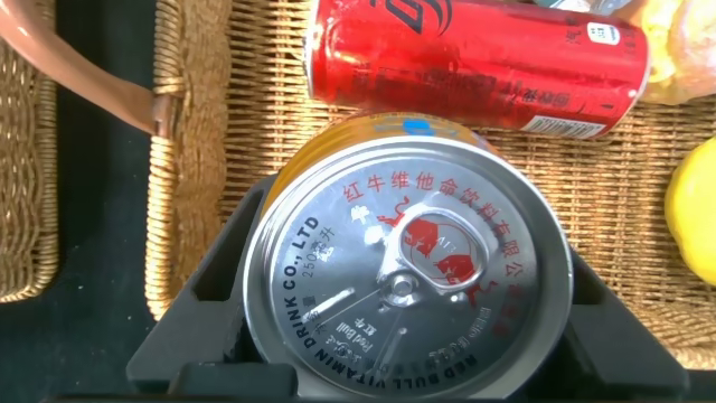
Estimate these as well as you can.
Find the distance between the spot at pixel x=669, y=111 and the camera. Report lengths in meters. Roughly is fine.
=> Approximately 0.22m.
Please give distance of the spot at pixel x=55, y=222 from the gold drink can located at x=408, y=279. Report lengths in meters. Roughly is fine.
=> 0.23m or so.
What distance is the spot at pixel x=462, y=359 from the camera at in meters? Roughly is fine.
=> Maybe 0.08m.
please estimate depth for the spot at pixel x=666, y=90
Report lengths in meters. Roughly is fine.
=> The camera is 0.19m from the spot at pixel x=666, y=90.
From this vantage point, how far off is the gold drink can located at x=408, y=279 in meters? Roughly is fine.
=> Maybe 0.07m.
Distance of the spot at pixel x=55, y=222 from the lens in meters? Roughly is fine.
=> It's roughly 0.21m from the lens.
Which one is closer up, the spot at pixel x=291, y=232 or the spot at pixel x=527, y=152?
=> The nearer one is the spot at pixel x=291, y=232.
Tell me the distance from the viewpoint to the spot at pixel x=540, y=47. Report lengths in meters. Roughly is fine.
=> Its depth is about 0.16m.
